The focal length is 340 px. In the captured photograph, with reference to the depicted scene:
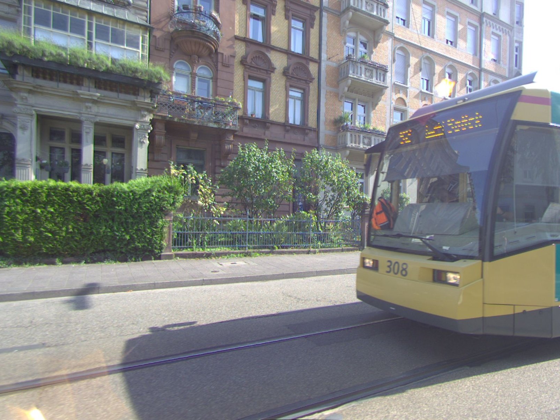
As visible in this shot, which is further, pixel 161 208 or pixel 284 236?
pixel 284 236

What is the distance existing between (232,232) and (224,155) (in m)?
5.77

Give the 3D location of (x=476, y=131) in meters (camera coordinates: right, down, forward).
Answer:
(2.69, -1.04, 4.59)

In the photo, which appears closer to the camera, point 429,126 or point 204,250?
point 429,126

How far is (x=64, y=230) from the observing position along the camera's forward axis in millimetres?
8826

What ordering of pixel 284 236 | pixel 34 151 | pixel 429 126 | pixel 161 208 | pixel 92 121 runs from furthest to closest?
1. pixel 92 121
2. pixel 34 151
3. pixel 284 236
4. pixel 161 208
5. pixel 429 126

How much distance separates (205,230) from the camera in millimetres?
10484

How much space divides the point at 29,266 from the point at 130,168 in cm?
696

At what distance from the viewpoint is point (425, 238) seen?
4753 mm

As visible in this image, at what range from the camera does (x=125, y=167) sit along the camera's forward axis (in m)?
14.9

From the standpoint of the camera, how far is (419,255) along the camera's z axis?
14.6 feet

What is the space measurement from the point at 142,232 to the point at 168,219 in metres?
0.75

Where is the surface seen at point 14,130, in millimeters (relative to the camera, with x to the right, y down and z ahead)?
(-9772, -2835, 13285)

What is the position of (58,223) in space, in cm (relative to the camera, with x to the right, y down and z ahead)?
(-541, 33, 873)

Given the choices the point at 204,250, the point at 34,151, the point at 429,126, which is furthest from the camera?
the point at 34,151

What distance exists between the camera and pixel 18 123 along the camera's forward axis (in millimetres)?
11624

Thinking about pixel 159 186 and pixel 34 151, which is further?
pixel 34 151

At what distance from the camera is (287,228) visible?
40.8 ft

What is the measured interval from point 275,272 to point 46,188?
19.2 feet

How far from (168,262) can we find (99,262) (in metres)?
1.65

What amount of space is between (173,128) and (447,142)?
43.9ft

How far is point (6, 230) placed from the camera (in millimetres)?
8270

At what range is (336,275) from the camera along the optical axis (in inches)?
347
